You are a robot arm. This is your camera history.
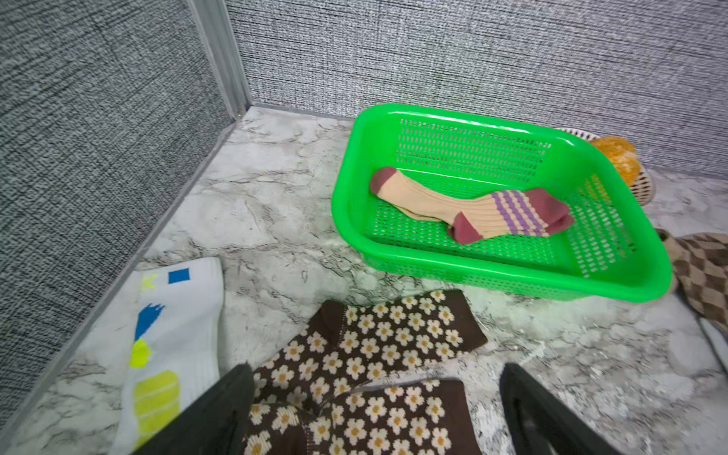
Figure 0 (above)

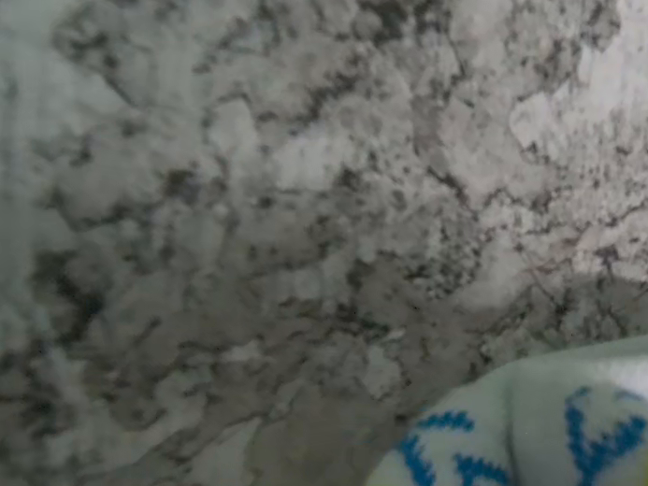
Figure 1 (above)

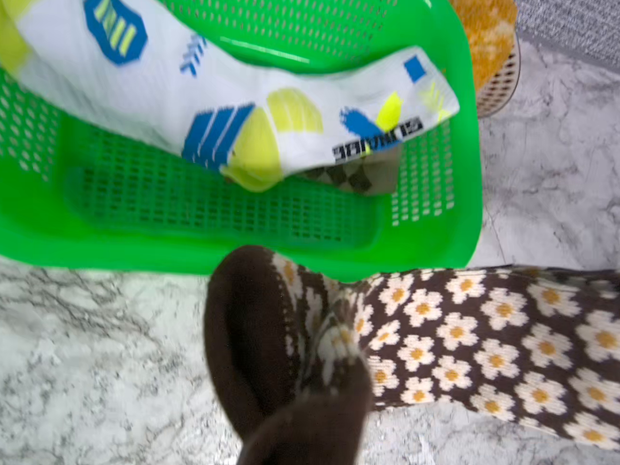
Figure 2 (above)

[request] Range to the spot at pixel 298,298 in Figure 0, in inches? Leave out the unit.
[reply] 12.1
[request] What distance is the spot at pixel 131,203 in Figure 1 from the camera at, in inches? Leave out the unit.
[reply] 3.6
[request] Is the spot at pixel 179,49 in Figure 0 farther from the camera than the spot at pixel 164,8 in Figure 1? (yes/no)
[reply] Yes.
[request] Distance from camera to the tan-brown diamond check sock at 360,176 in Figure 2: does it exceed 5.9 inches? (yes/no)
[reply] Yes.
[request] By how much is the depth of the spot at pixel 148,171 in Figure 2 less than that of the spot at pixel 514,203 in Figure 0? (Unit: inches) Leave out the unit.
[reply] 5.3
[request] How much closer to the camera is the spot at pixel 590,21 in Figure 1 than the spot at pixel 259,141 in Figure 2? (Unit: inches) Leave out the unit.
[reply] 5.7
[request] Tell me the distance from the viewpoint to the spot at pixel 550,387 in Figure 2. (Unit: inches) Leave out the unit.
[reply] 5.8
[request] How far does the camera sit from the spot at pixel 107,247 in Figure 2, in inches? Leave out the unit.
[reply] 6.7
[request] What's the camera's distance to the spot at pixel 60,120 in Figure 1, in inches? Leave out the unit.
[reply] 3.5
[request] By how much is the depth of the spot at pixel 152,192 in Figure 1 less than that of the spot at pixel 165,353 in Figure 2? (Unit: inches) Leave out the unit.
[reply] 6.3
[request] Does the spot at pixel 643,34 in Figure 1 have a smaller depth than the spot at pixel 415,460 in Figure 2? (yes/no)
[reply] Yes.
